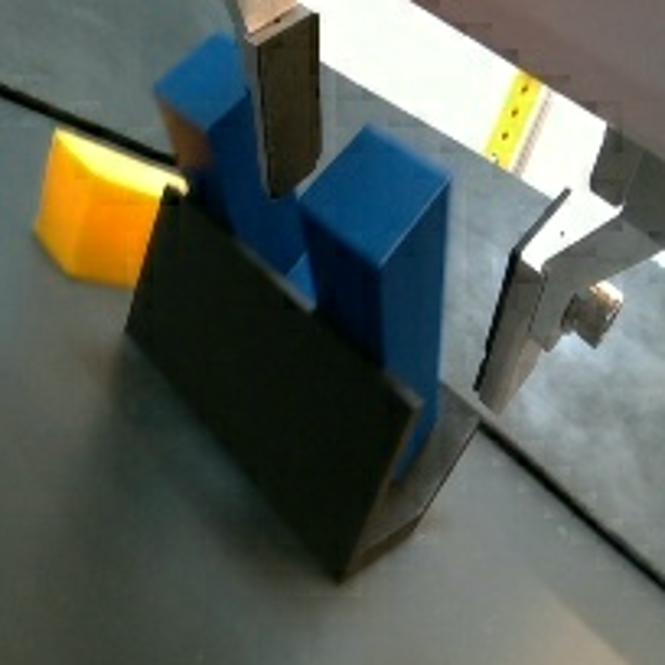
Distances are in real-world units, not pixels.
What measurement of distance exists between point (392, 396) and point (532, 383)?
0.26m

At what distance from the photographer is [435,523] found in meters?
0.21

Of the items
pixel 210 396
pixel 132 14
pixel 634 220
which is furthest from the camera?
pixel 132 14

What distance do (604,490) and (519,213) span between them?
0.670ft

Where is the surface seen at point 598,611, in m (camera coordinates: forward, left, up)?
(0.228, -0.124, -0.098)

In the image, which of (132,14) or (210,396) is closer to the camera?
(210,396)

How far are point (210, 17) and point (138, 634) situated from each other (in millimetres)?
594

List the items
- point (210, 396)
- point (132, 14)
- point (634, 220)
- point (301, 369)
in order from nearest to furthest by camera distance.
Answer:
point (634, 220) → point (301, 369) → point (210, 396) → point (132, 14)

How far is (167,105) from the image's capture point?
0.17 meters

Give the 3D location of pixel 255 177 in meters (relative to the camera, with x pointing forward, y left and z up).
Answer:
(0.182, 0.027, 0.040)

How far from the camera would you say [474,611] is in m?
0.18

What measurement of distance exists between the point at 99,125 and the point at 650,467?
0.48 meters

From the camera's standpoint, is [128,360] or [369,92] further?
[369,92]

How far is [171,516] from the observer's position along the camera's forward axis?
5.47 inches

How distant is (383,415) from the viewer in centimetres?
14.6

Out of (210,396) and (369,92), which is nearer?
(210,396)

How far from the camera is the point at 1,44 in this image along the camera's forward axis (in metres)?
0.40

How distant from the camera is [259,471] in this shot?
170 mm

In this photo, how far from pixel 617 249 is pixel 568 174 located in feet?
1.64

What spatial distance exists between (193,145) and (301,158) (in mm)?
37

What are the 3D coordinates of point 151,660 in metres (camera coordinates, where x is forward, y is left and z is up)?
(0.103, 0.037, -0.051)

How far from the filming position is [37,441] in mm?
136

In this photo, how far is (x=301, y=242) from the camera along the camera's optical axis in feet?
0.71
